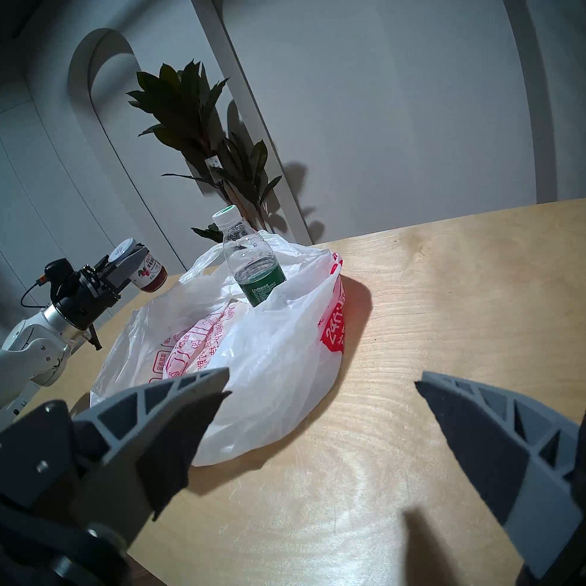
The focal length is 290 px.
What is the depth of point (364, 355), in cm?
32.4
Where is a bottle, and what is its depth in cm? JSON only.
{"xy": [255, 269], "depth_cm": 35.5}
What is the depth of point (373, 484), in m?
0.211
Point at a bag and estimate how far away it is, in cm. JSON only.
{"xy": [282, 348], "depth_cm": 27.9}
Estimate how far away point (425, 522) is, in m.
0.175
